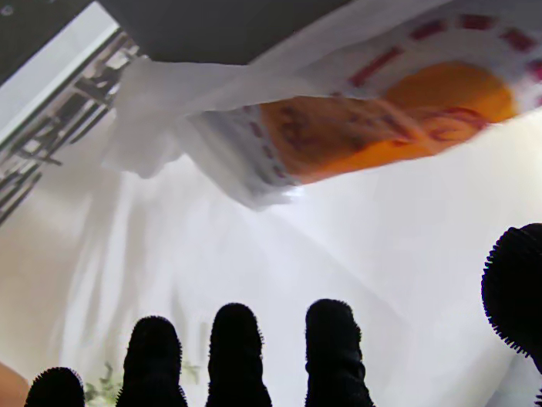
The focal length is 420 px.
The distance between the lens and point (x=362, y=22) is 105 millimetres.
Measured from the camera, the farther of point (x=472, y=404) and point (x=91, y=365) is point (x=472, y=404).
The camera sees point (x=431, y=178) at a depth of 493 millimetres.
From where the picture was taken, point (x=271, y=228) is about 401 millimetres away.
